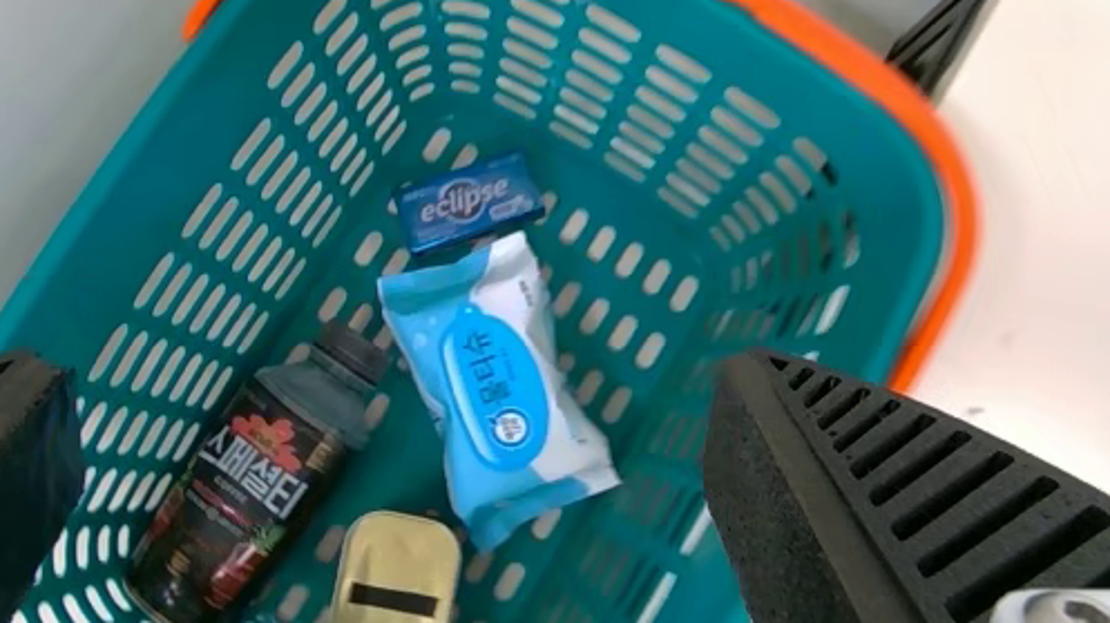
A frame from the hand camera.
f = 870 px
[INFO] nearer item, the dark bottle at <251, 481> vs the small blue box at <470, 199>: dark bottle
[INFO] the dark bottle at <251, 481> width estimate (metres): 0.059
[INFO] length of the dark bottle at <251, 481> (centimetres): 16.1
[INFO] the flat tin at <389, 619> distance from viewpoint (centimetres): 41.5
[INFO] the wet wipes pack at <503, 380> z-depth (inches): 16.5
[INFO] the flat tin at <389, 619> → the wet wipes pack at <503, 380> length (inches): 5.0
